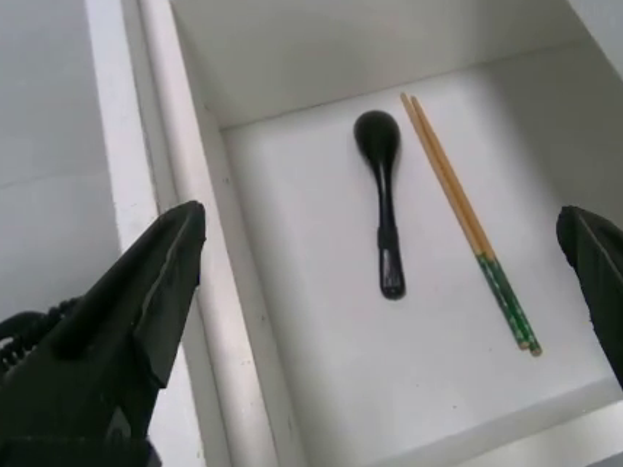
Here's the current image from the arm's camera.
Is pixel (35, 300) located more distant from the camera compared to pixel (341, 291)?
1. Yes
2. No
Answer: 1
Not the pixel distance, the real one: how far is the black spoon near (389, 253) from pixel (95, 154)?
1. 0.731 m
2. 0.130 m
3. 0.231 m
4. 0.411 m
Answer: 1
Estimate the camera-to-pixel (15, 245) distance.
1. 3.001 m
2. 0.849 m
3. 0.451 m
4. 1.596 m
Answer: 2
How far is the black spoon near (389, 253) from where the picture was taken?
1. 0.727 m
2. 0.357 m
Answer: 2
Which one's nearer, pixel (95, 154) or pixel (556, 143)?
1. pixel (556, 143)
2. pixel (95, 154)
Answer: 1
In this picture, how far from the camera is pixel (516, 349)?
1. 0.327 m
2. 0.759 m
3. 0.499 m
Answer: 1
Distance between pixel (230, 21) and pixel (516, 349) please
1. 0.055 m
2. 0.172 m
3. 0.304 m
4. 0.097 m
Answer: 3
